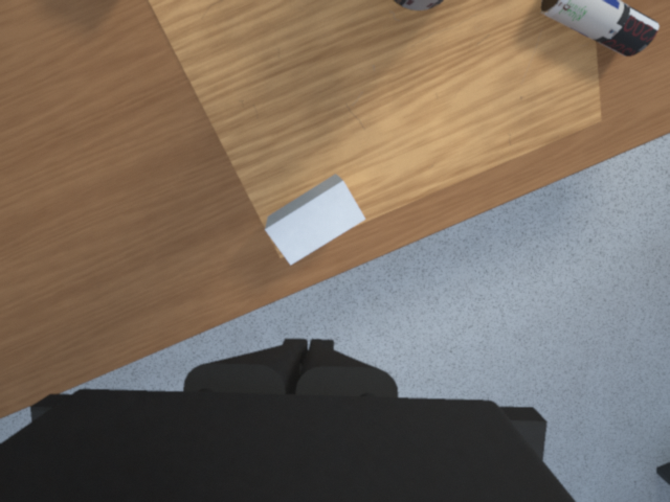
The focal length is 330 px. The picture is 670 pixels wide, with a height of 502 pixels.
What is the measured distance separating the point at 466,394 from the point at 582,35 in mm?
1381

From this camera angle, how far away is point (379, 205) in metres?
0.242

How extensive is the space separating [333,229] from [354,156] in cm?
5.6

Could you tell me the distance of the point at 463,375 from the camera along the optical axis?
4.269 ft

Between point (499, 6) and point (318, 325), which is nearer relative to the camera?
point (499, 6)

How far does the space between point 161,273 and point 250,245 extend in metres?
0.067

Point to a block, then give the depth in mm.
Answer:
[313,219], 205 mm

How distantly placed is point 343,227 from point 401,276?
0.931 m

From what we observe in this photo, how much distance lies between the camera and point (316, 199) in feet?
0.660

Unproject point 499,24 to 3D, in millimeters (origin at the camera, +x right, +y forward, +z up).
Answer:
(104, 211, 144)

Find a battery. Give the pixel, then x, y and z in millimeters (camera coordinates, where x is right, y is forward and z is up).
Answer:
(605, 22), at (163, 201, 138)

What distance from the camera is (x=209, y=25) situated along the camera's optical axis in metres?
0.191

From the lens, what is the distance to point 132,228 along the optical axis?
225mm

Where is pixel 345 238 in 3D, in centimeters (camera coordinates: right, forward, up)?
(0.8, 24.8, 0.9)

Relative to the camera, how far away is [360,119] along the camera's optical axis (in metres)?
0.220

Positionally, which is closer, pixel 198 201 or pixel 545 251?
pixel 198 201

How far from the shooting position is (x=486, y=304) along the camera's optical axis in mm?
1197

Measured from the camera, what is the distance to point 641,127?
0.249 m

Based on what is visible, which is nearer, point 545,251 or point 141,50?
point 141,50
